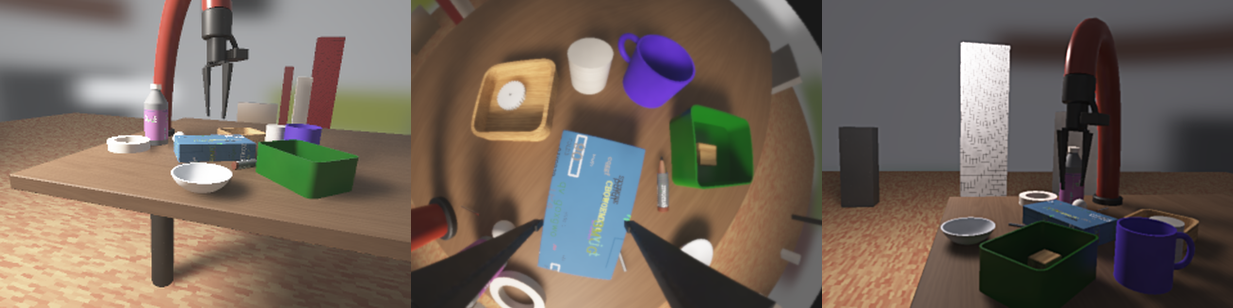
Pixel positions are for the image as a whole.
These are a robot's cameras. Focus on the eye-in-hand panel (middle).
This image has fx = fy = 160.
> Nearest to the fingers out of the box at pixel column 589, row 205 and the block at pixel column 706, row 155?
box
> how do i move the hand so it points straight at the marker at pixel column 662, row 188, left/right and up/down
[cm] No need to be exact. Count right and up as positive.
(11, 2)
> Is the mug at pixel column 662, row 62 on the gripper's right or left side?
right
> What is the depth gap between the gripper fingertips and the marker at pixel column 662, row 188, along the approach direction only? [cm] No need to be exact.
9
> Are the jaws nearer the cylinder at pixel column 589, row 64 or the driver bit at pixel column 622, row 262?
driver bit
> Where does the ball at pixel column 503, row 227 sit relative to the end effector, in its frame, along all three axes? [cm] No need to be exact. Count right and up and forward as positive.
(-12, -4, 6)
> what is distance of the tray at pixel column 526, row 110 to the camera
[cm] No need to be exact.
22
